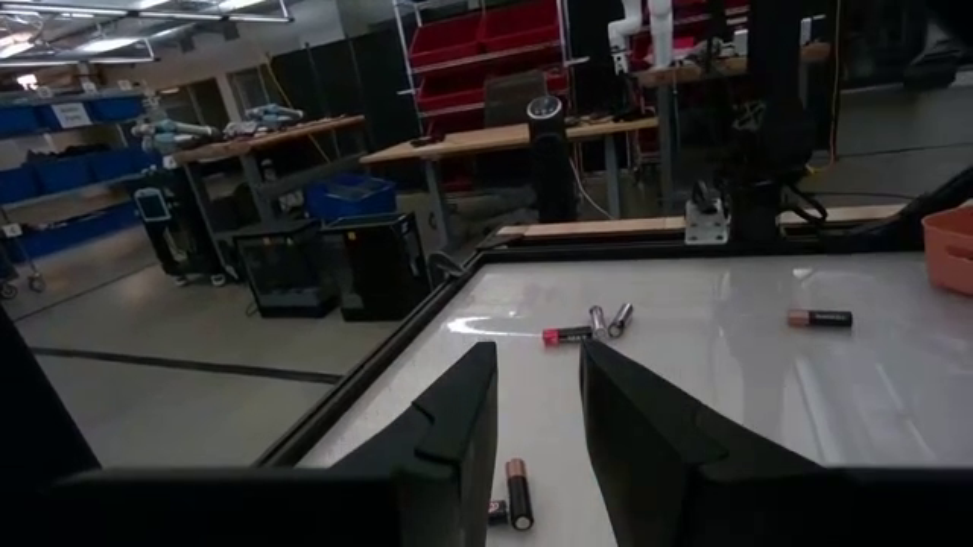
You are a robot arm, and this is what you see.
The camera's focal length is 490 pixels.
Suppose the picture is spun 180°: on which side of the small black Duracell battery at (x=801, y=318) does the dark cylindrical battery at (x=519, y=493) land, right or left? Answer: right
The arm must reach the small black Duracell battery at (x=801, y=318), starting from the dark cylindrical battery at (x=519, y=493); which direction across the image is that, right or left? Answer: right
